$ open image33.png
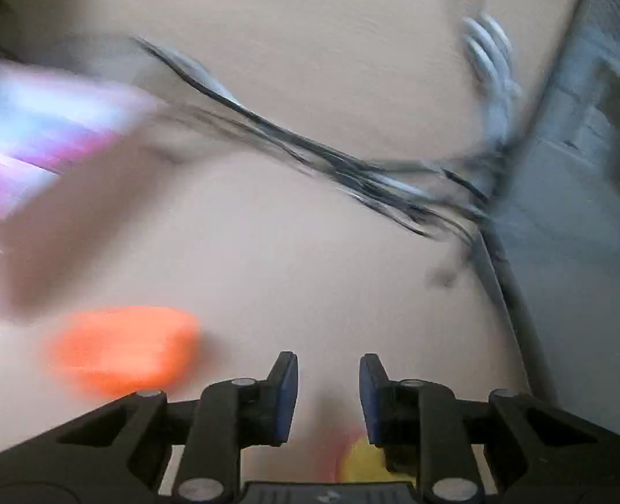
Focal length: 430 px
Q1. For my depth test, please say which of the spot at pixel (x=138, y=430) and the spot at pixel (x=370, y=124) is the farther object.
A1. That's the spot at pixel (x=370, y=124).

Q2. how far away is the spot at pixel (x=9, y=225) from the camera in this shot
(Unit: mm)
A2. Its depth is about 176mm.

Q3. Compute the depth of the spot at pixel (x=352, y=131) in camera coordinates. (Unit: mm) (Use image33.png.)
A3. Depth: 424mm.

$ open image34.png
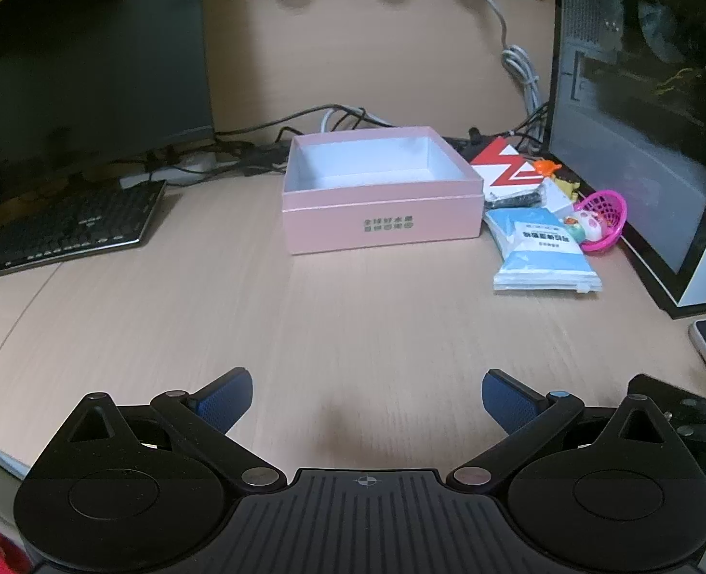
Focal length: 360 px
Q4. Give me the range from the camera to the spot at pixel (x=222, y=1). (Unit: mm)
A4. 419mm, roughly.

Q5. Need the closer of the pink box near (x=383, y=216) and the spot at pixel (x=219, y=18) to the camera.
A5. The closer one is the pink box near (x=383, y=216).

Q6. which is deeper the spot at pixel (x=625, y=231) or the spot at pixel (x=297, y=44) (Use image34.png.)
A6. The spot at pixel (x=297, y=44), by depth.

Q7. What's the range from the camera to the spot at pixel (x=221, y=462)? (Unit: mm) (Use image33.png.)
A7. Roughly 64mm from the viewpoint.

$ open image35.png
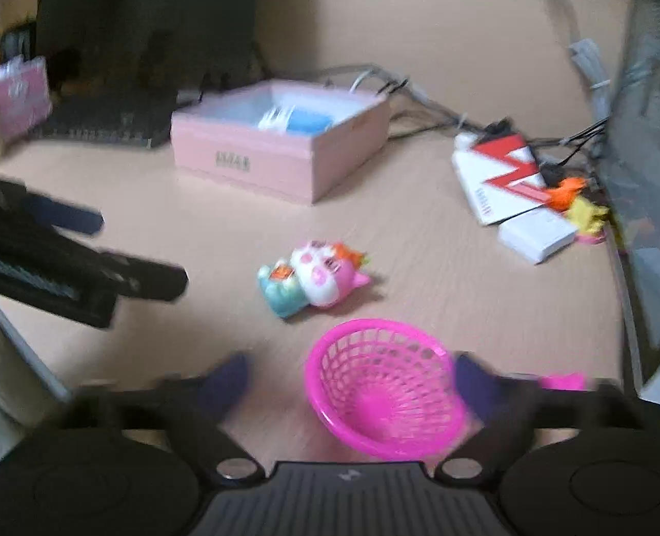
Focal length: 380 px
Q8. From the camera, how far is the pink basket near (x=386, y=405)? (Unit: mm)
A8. Depth: 196mm.

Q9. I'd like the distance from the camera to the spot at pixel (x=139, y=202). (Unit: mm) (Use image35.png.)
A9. Roughly 381mm.

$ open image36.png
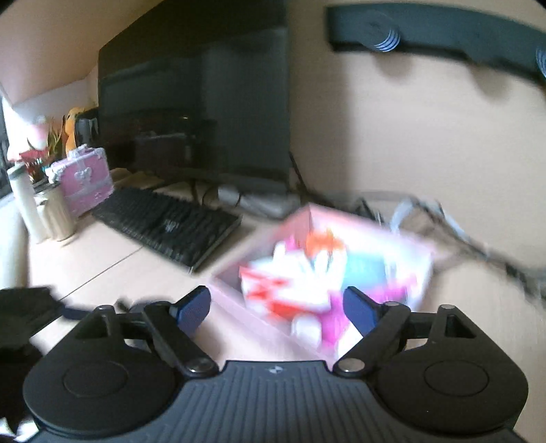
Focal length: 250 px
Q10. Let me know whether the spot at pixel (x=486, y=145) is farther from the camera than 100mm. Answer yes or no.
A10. Yes.

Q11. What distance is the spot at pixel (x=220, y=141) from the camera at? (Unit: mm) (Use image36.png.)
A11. About 414mm from the camera.

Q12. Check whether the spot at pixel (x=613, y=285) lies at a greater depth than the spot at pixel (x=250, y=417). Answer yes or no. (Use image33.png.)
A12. Yes.

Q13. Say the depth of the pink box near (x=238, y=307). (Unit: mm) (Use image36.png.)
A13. It's about 236mm away.

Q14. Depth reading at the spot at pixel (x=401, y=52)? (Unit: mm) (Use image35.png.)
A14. That's 518mm.

